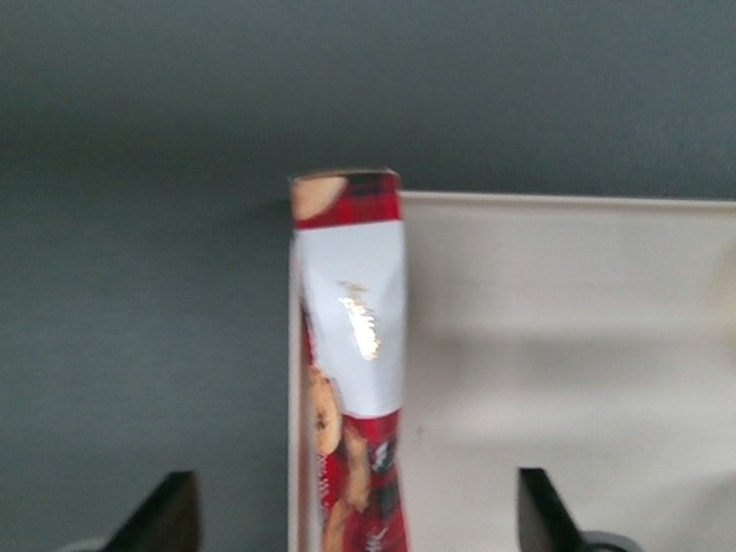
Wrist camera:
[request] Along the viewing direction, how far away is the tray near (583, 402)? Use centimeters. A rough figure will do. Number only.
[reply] 32
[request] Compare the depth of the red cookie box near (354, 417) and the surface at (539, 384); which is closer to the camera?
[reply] red cookie box near (354, 417)
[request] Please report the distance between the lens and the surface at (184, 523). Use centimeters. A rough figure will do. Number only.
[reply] 14
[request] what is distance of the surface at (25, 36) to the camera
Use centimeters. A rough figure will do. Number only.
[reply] 32
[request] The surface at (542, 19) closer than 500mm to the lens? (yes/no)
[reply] yes
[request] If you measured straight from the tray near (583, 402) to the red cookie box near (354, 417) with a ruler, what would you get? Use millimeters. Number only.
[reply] 179
